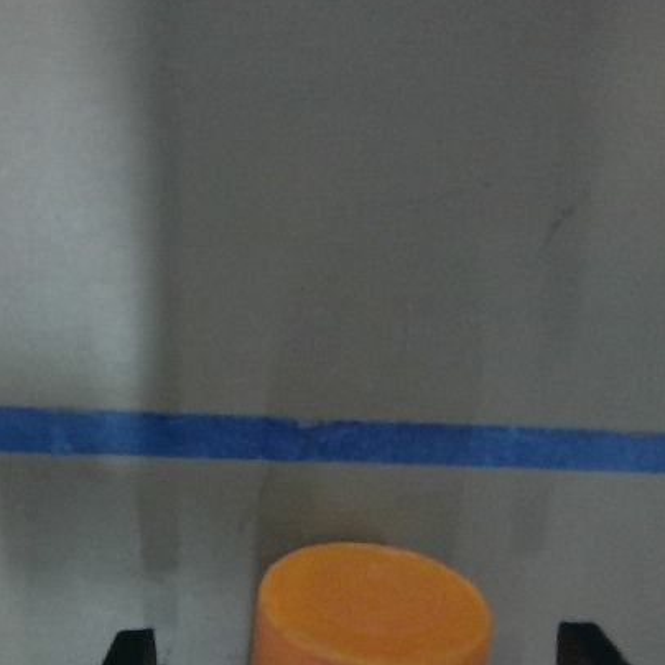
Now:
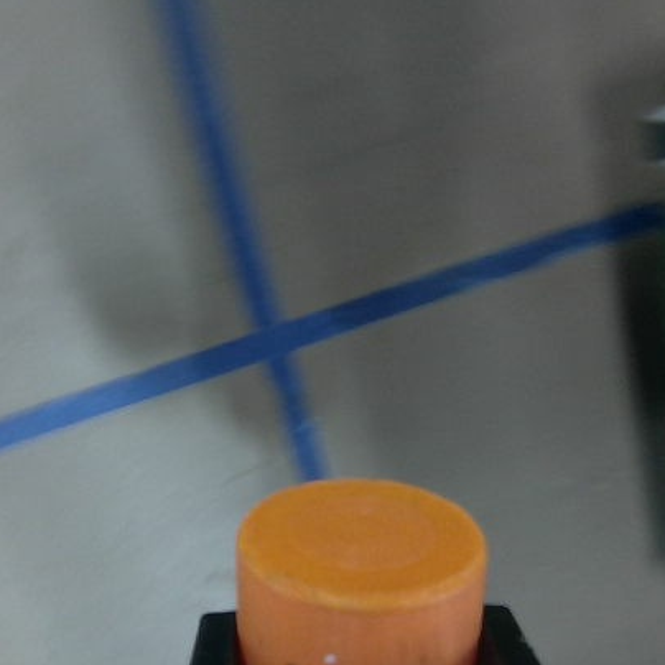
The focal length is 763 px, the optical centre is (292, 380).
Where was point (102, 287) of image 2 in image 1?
[652, 300]
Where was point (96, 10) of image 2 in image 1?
out of view
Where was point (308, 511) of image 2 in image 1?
moved
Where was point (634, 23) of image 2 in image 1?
out of view
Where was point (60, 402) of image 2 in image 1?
[514, 431]
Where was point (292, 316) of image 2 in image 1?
out of view
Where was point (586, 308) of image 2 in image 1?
out of view
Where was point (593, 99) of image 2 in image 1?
out of view
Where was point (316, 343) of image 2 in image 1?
out of view
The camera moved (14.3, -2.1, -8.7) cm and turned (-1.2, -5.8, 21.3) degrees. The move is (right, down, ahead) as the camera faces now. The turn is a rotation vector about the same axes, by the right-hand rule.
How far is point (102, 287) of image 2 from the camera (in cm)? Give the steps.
In image 1: (652, 300)
Lens distortion: small
Corrected for the turn = (652, 300) rotated by (1.2, 5.8, -21.3) degrees = (690, 132)
Parallax in x = 690 - 102 = 588 px
Pixels from centre = 690 - 292 = 398 px
Depth = (focal length · move right - pixels from centre · move ahead) / parallax = (763 · 14.3 - 398 · (-8.7)) / 588 = (10910.9 - (-3462.6)) / 588 = 14373.5 / 588 = 24.4 cm
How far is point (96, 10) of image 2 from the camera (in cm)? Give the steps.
In image 1: out of view, so can't triangulate
Estimated depth ≈ 22.4 cm
